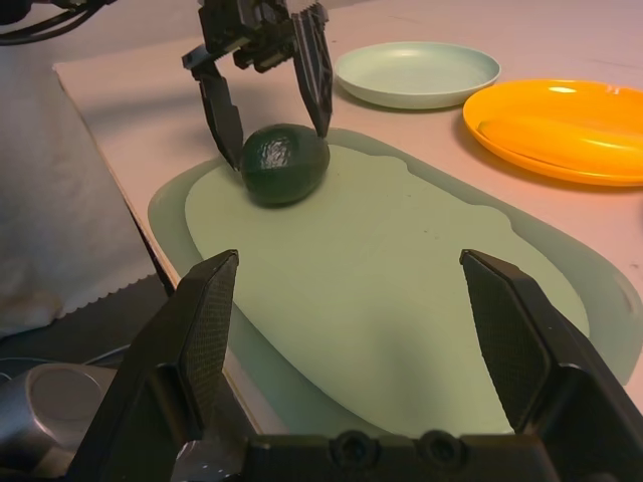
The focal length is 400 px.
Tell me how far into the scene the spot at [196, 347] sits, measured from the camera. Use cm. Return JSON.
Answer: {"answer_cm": 8.8}
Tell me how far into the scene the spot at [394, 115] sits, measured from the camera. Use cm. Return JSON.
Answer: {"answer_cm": 42.2}
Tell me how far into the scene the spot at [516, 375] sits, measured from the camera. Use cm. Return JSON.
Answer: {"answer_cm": 9.1}
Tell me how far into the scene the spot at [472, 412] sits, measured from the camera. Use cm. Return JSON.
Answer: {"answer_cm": 18.4}
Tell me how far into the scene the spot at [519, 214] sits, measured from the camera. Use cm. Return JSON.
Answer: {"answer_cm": 28.8}
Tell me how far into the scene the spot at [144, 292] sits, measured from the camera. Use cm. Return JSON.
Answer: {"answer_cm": 114.8}
